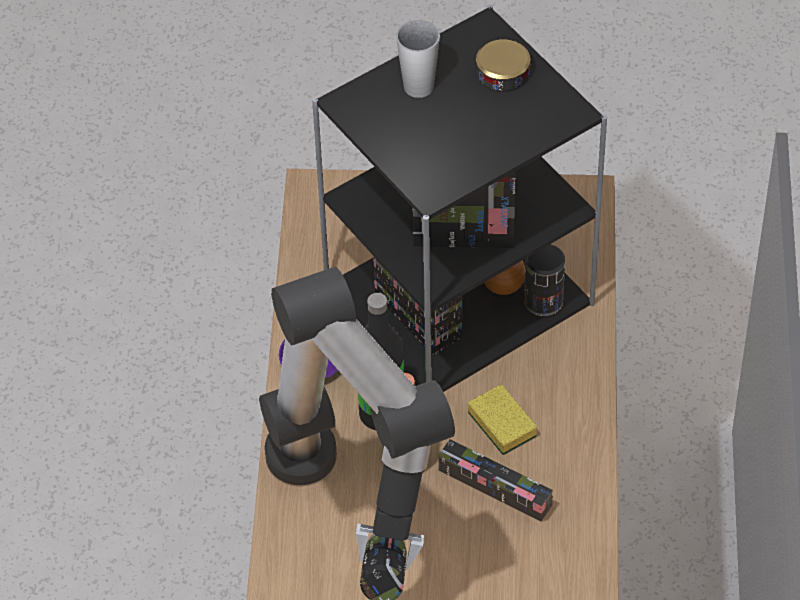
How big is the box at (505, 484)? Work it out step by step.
Real size ≈ 19.8 cm
Edges: (440, 452), (550, 507)
Apparent size = √((550 − 440)² + (507 − 452)²) = 123 px
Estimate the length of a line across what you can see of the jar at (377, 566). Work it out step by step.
Real size ≈ 6.2 cm
Edges: (362, 565), (404, 569)
Apparent size = √((404 − 362)² + (569 − 565)²) = 42 px
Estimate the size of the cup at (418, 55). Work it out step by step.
Real size ≈ 12.3 cm
Edges: (418, 20), (418, 97)
Apparent size = 97 − 20 = 77 px
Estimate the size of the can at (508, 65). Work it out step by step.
Real size ≈ 8.3 cm
Edges: (476, 65), (529, 65)
Apparent size = 529 − 476 = 53 px
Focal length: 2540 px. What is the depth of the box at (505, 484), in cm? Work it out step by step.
Distance from the camera = focal length × real size ÷ apparent size = 2540 × 19.8 ÷ 123 = 408.9 cm
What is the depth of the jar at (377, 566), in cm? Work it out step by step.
Distance from the camera = focal length × real size ÷ apparent size = 2540 × 6.2 ÷ 42 = 375.0 cm
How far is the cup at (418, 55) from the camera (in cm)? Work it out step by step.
Distance from the camera = focal length × real size ÷ apparent size = 2540 × 12.3 ÷ 77 = 405.7 cm
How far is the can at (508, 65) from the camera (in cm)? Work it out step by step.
Distance from the camera = focal length × real size ÷ apparent size = 2540 × 8.3 ÷ 53 = 397.8 cm
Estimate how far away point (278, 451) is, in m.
4.11
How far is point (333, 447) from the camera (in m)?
4.12
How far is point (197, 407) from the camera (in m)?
5.19
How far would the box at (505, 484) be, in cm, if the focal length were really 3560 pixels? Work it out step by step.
Distance from the camera = focal length × real size ÷ apparent size = 3560 × 19.8 ÷ 123 = 573.1 cm
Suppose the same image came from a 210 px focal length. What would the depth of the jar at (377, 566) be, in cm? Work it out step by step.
Distance from the camera = focal length × real size ÷ apparent size = 210 × 6.2 ÷ 42 = 31.0 cm
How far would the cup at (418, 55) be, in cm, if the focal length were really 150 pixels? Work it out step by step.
Distance from the camera = focal length × real size ÷ apparent size = 150 × 12.3 ÷ 77 = 24.0 cm
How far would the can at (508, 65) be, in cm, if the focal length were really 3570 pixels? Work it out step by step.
Distance from the camera = focal length × real size ÷ apparent size = 3570 × 8.3 ÷ 53 = 559.1 cm
